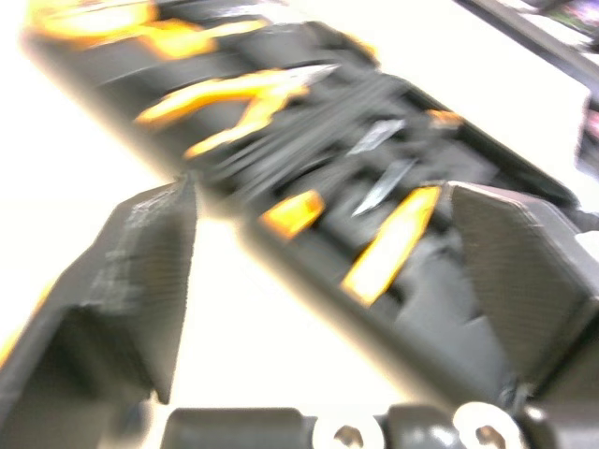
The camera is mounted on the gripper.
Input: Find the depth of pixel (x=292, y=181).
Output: 0.215 meters
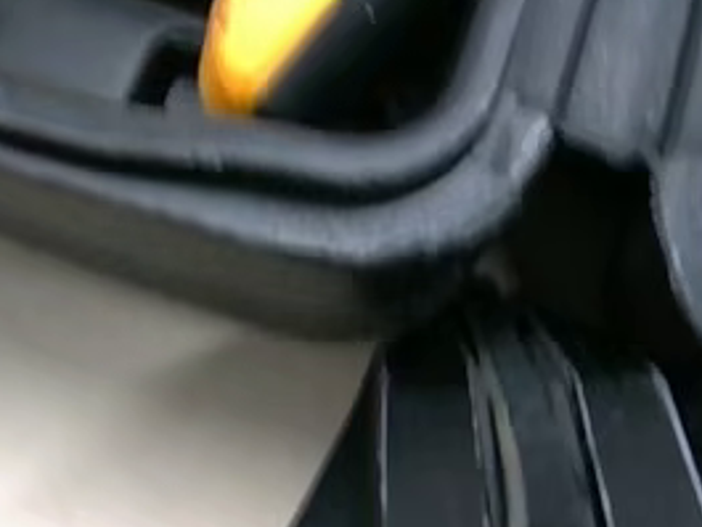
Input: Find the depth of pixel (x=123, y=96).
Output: 0.099 meters
